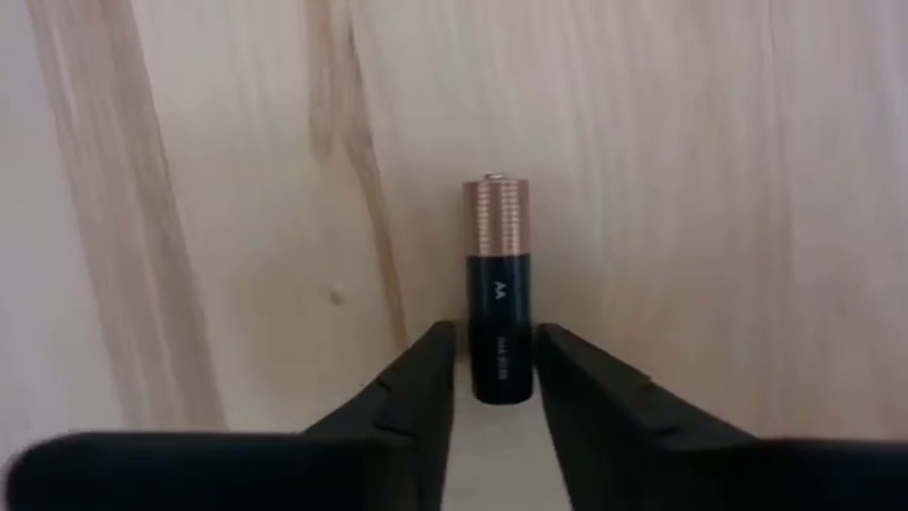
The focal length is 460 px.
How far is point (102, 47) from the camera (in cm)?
9.5
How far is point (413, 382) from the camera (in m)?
0.073
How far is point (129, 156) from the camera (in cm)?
9.8
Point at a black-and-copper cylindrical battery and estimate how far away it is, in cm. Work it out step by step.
Location: (497, 193)
Edge pixels: (496, 175), (501, 403)
Size in the image = sqrt((501 - 496)**2 + (403 - 175)**2) = 228 px
True size ~ 4.8 cm
Distance = focal length * true size / size in the image = 460 * 4.8 / 228 = 9.7 cm
